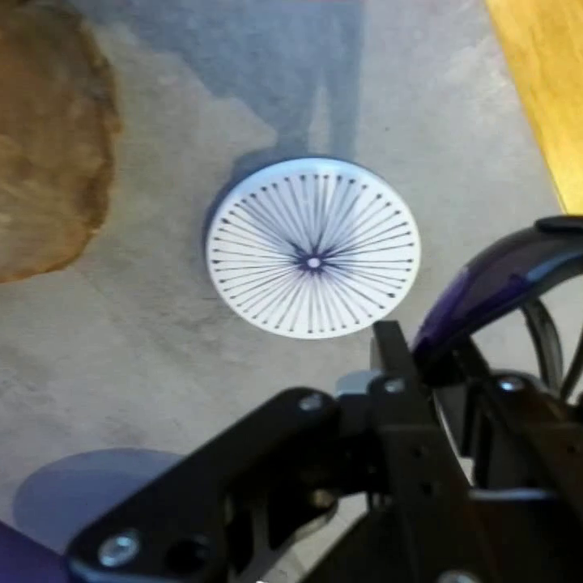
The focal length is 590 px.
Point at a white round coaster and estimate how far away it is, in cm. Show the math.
Position in the image: (314, 243)
Edges: (204, 248), (420, 248)
Apparent span = 420 - 204 = 216 px
Physical span ≈ 10.3 cm
Distance = focal length × physical span / apparent span = 590 × 10.3 / 216 = 28.1 cm
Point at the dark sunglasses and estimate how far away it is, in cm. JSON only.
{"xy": [514, 275], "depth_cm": 13.1}
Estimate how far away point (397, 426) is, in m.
0.106
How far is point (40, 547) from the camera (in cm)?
47.9
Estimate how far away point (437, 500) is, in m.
0.086
